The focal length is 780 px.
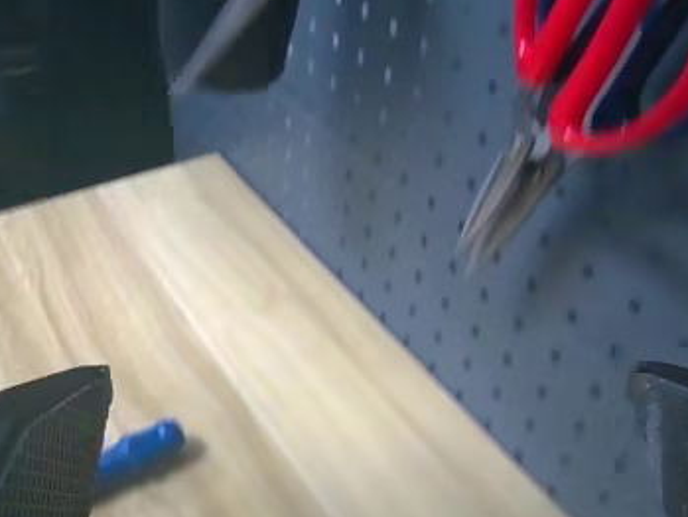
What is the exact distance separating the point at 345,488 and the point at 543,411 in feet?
0.34

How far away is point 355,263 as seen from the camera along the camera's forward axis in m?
0.49

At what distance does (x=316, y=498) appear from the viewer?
37.7 cm

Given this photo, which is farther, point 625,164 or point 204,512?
point 204,512

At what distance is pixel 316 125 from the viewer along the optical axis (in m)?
0.48

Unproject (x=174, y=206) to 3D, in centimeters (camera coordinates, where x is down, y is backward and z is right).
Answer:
(-3.8, -57.3, -12.6)

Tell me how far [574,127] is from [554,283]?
0.319 ft

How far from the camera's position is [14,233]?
538 millimetres

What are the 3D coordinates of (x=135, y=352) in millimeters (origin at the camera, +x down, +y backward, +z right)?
(55, -450, -123)

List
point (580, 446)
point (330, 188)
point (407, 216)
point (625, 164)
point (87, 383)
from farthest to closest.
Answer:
point (330, 188) > point (407, 216) > point (580, 446) > point (625, 164) > point (87, 383)

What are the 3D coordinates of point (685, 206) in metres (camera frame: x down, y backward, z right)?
(-0.017, -0.272, 0.115)

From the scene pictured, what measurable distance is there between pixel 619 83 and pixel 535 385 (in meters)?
0.17

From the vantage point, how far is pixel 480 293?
38.7 cm

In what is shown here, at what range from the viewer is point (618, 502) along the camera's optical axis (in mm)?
344

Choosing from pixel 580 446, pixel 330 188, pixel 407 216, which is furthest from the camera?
pixel 330 188

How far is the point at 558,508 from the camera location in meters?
0.38

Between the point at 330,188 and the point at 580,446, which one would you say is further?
the point at 330,188

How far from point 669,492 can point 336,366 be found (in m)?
0.36

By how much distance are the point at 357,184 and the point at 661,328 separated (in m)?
0.21

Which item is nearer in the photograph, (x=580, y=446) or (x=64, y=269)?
(x=580, y=446)

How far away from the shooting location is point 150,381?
0.43 meters

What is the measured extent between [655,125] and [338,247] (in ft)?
0.95

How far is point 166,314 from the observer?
47.8 cm
